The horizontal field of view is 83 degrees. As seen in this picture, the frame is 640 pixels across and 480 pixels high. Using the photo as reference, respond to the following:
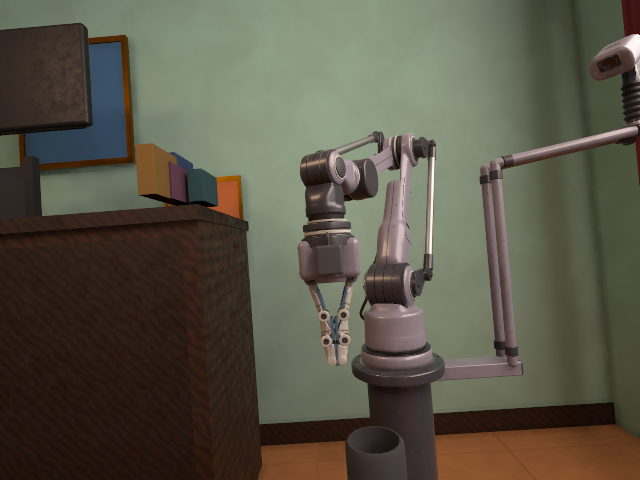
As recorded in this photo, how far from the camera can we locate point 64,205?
2176mm

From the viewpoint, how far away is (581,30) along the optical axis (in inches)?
82.23

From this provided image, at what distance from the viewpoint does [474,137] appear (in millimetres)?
2124

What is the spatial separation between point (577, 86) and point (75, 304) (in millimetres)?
2759

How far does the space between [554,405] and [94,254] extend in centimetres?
246.1

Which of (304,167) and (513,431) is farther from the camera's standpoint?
(513,431)

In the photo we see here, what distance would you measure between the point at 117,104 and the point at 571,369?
3.089 metres

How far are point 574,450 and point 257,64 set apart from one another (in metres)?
2.738

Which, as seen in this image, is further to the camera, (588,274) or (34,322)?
(588,274)

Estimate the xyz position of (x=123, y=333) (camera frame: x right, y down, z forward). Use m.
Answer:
(-0.668, 0.318, 1.219)

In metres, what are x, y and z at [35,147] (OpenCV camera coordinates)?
(-1.705, -0.554, 2.149)

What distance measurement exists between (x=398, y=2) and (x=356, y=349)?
2.089m

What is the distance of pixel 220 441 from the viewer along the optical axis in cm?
128.7

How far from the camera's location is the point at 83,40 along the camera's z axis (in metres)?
1.583

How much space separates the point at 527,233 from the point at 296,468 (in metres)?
1.827

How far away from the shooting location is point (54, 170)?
2183 millimetres

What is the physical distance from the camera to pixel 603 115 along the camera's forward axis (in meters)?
1.973

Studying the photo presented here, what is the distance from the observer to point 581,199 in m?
2.099

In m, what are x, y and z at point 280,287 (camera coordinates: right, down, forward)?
(-0.235, 0.282, 2.129)

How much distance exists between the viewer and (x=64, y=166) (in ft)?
6.991

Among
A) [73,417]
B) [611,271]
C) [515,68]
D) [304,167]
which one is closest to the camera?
[304,167]

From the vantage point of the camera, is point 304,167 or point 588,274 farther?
point 588,274

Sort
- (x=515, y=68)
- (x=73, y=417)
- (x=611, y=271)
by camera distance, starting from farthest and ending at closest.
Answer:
(x=515, y=68) → (x=611, y=271) → (x=73, y=417)
